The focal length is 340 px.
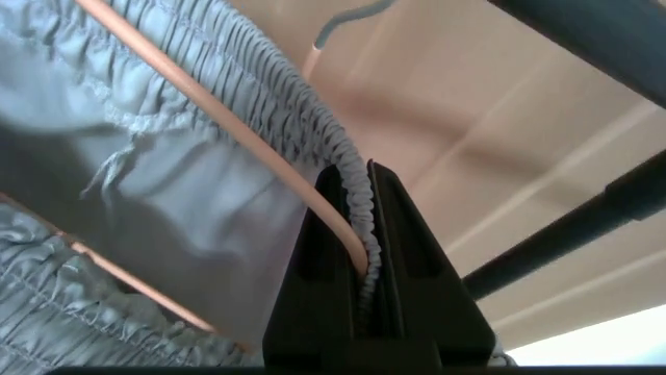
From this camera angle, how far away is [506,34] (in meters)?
0.305

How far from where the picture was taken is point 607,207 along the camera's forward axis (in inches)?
7.22
